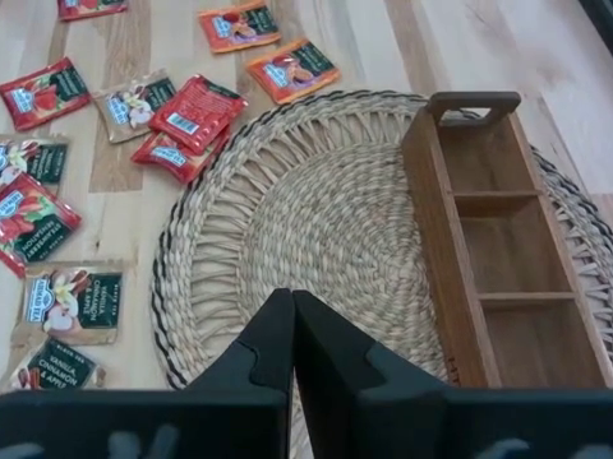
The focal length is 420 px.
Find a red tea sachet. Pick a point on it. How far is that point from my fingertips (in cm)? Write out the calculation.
Where the fingertips would meet: pixel (292, 304), depth ≈ 10.9 cm
Red tea sachet: pixel (47, 93), depth ≈ 39.9 cm
Ahead = object depth - fingertip depth = 39.9 - 10.9 = 29.0 cm
Right of the fingertips ≈ -20.9 cm
Down from the fingertips ≈ -15.4 cm
Total distance = sqrt(ahead^2 + right^2 + down^2) = sqrt(29.0^2 + (-20.9)^2 + (-15.4)^2) = 38.9 cm
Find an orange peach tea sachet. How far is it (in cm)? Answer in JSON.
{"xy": [294, 70], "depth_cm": 42.0}
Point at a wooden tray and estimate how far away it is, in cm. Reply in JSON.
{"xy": [521, 339], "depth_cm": 29.6}
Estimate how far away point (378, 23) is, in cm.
45.6
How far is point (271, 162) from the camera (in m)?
0.372
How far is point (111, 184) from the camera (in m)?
0.362
